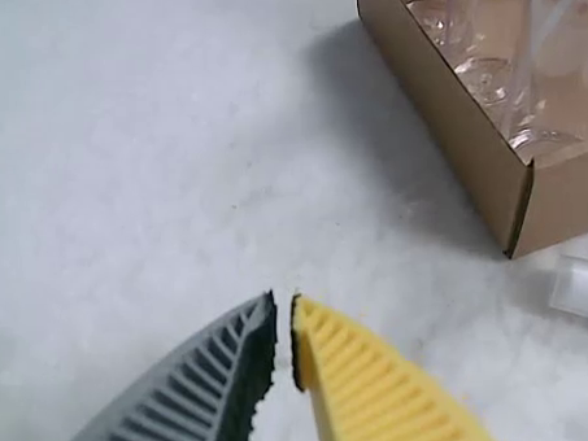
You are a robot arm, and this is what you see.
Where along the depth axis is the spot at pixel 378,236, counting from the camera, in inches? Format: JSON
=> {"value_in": 8.5}
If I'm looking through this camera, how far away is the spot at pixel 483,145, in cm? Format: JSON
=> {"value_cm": 18.7}
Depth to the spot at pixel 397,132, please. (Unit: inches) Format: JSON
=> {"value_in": 9.5}
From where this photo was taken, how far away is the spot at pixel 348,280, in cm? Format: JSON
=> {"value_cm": 20.9}
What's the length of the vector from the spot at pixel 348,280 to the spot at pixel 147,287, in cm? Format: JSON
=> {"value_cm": 7.4}
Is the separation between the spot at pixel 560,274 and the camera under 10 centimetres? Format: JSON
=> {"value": false}
